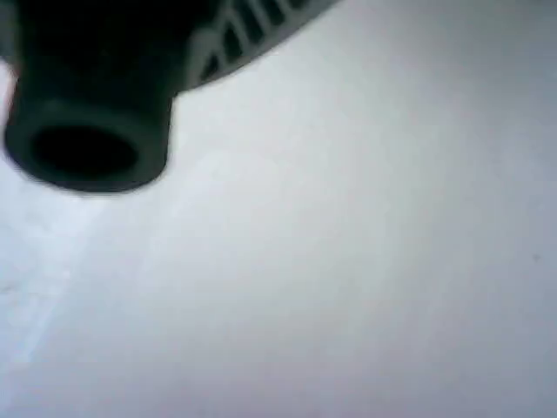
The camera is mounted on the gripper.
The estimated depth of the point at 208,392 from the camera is 234 mm.
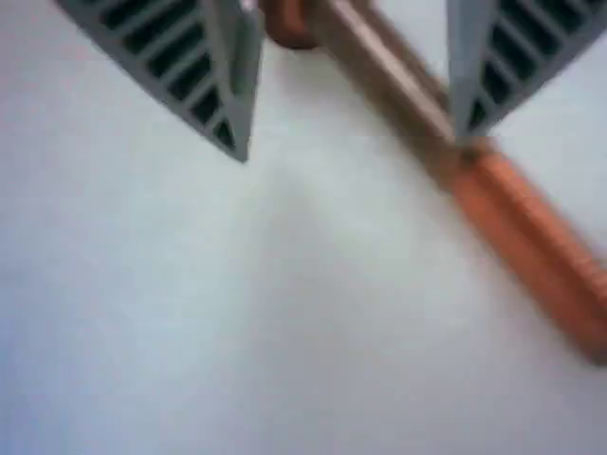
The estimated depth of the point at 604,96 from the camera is 133 mm.
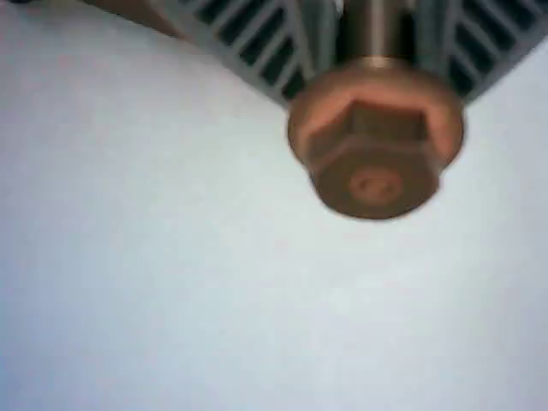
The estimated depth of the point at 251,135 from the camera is 185 mm.
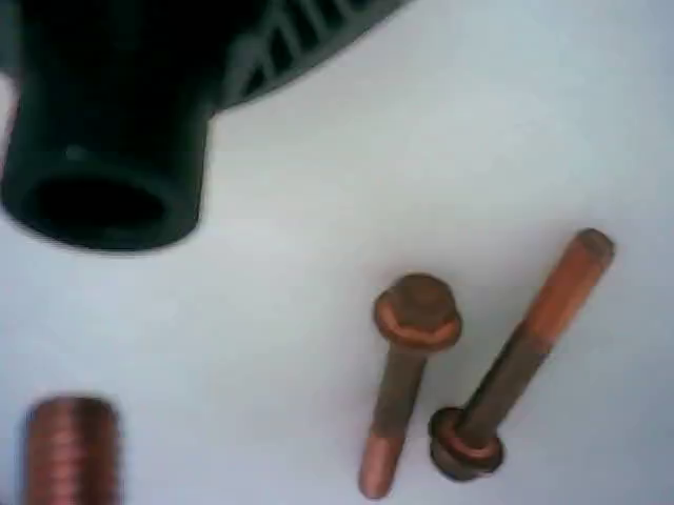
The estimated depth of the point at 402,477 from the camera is 194 mm.
